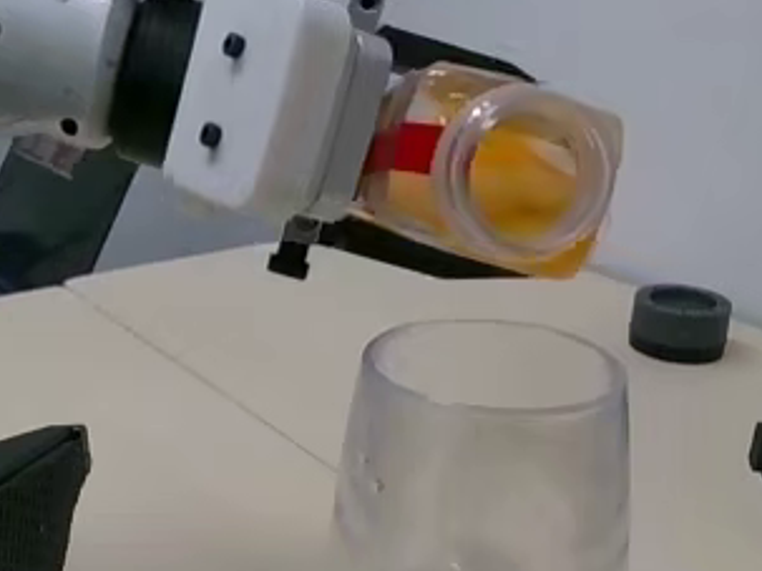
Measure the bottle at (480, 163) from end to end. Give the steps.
True span ≈ 5.8 cm
Endpoints: (377, 131), (607, 203)
Span in pixels = √((607 − 377)² + (203 − 131)²) = 241 px
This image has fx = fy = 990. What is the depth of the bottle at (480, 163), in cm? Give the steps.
Distance from the camera = focal length × true span / span in pixels = 990 × 5.8 / 241 = 23.8 cm
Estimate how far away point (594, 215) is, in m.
0.237
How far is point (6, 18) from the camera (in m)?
0.261
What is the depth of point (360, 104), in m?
0.232
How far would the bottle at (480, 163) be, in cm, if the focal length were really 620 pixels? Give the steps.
Distance from the camera = focal length × true span / span in pixels = 620 × 5.8 / 241 = 14.9 cm
